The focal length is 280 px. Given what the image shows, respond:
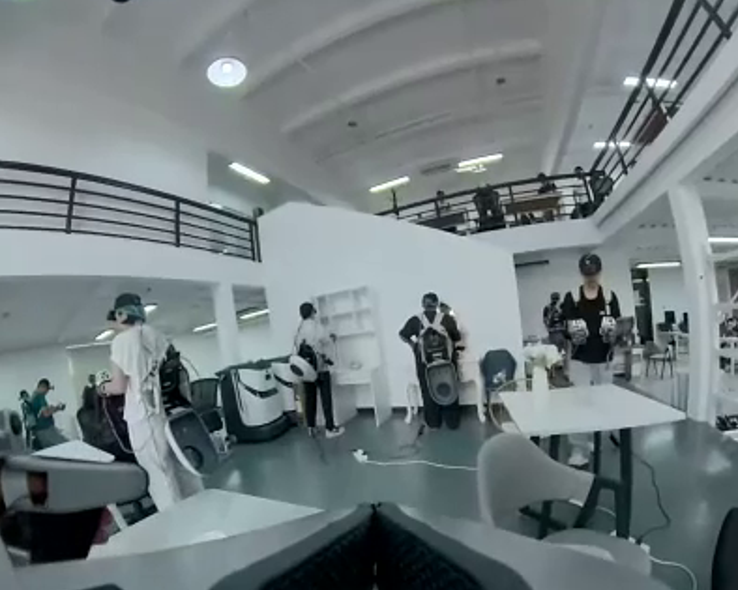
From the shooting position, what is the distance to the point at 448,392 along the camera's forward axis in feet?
9.224

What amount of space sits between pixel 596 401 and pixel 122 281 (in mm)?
4897

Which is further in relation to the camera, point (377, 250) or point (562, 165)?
point (562, 165)

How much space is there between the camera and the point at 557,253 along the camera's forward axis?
195.53 inches

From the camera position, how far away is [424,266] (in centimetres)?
387.6

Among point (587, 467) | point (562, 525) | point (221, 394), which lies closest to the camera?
point (562, 525)

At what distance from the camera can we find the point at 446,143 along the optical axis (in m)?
7.102

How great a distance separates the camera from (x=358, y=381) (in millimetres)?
3770

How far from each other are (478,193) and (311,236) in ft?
11.148

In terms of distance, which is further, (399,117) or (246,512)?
(399,117)

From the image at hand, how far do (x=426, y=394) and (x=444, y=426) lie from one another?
1.497ft

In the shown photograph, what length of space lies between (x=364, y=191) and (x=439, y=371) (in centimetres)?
655.3

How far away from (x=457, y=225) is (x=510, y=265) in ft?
7.486

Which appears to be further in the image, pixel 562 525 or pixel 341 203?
pixel 341 203

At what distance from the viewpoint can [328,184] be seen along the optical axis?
7.612m

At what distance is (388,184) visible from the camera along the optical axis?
801.3 cm

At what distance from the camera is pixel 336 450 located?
2.756 metres

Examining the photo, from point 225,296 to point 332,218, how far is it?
6.748 feet

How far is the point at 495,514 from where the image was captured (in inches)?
22.81

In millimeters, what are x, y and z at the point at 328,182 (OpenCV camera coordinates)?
(-1061, -3027, 7629)

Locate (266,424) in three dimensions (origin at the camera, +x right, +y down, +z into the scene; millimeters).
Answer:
(-1403, 1688, 3404)

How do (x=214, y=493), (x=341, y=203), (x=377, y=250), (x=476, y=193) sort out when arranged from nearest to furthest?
(x=214, y=493), (x=377, y=250), (x=476, y=193), (x=341, y=203)

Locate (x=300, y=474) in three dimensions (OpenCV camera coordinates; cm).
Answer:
(-66.7, 166.1, 225.8)
